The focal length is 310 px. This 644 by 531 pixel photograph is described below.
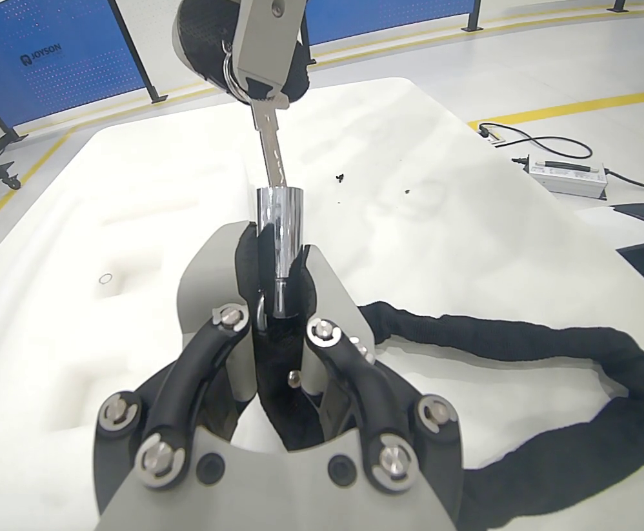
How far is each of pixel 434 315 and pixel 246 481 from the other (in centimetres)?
18.4

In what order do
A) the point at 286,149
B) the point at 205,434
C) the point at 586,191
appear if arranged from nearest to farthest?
the point at 205,434, the point at 286,149, the point at 586,191

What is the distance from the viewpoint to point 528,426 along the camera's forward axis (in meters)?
0.169

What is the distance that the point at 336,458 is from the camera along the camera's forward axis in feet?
0.213

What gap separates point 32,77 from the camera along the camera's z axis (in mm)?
2162

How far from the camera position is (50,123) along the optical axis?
2497mm

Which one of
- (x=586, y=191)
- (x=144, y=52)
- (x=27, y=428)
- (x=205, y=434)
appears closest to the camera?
(x=205, y=434)

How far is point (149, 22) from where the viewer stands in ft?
7.004

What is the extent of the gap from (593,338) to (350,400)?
0.610ft

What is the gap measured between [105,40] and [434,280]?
3.201 m

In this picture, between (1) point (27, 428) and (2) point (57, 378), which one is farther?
(2) point (57, 378)

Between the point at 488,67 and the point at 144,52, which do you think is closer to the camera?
the point at 488,67

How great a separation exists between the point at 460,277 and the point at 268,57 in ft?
0.652

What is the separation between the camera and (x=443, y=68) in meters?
2.157

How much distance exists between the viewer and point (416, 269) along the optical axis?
249 mm

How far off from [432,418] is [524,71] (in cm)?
260.8

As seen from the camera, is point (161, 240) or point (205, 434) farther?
point (161, 240)

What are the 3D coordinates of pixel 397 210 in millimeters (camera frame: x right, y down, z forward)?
(71, -52, 301)

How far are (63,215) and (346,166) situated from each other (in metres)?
0.310

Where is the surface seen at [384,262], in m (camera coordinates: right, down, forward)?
(0.050, -0.003, 0.256)

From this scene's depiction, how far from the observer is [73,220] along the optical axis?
0.888 feet

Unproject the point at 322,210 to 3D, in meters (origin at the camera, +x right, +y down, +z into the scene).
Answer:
(0.000, -0.055, 0.310)

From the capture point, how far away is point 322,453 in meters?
0.065
